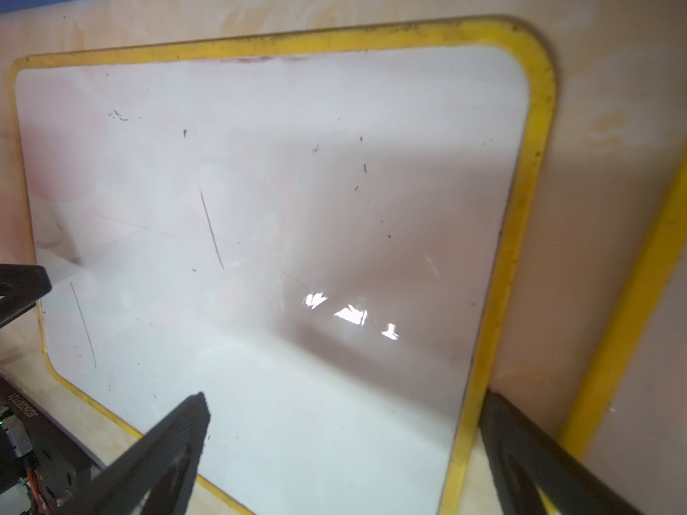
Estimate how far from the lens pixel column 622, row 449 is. 8.8 centimetres.
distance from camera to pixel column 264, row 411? 14.3 centimetres.
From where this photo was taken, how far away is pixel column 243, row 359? 14.2 centimetres.
